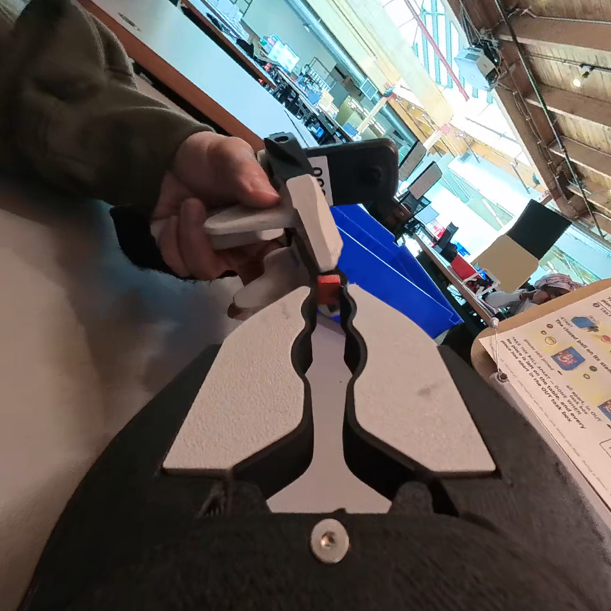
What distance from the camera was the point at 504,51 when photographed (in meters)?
4.628

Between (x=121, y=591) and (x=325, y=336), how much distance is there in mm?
336

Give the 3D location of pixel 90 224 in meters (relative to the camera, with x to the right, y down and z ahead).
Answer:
(-0.155, -0.059, 0.256)

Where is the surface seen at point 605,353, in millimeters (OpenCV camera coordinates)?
(332, 53, 337)

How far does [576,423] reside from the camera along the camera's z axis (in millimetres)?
305

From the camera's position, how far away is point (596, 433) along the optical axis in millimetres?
295

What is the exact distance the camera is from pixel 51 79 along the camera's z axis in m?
0.192

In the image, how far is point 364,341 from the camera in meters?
0.096

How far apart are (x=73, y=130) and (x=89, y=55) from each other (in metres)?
0.044

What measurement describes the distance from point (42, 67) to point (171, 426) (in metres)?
0.222

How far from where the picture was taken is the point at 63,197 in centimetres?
25.7

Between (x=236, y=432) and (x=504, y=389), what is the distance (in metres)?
0.365

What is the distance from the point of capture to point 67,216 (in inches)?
9.72

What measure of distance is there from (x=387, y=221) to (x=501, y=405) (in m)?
3.928

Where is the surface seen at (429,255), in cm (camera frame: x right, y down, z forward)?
(83.4, -32.8, 212.2)

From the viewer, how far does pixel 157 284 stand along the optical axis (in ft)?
0.844

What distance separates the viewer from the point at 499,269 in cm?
186.6
